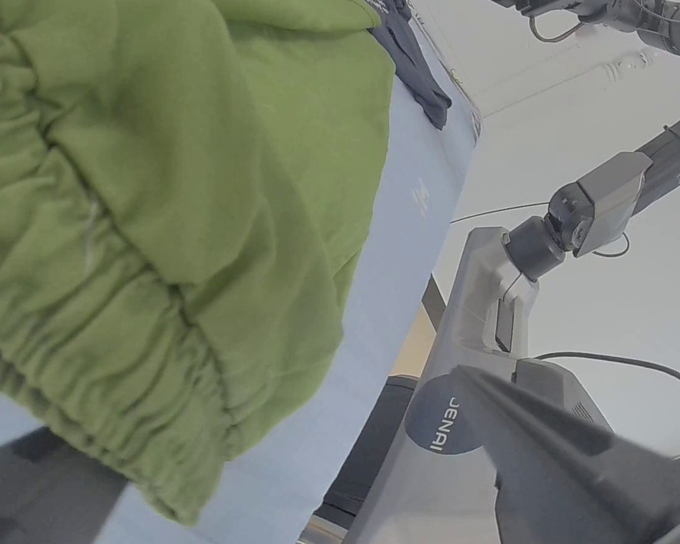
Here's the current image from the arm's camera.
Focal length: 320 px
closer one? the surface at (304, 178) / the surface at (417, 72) surface at (304, 178)
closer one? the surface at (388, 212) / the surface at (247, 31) surface at (247, 31)
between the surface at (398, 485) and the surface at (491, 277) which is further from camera surface at (491, 277)
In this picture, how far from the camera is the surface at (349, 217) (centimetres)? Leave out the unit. 19.5
